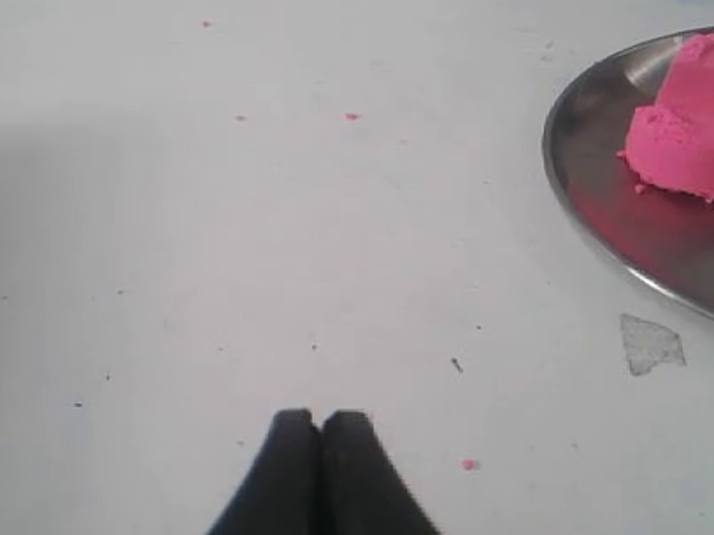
Prompt: Please determine whether pixel x=441, y=128 is closer to the camera than pixel x=106, y=518.
[A] No
[B] Yes
Response: A

Prompt: How far does pixel x=95, y=42 lie from the point of view of this shot?
[A] 0.308 meters
[B] 0.563 meters
[C] 0.092 meters
[D] 0.169 meters
Response: B

Prompt: What distance separates pixel x=409, y=330 from the camera?
[A] 0.738 meters
[B] 0.159 meters
[C] 0.343 meters
[D] 0.074 meters
Response: C

Prompt: Give the depth of pixel x=123, y=183 relative to the camera.
[A] 0.431 meters
[B] 0.818 meters
Response: A

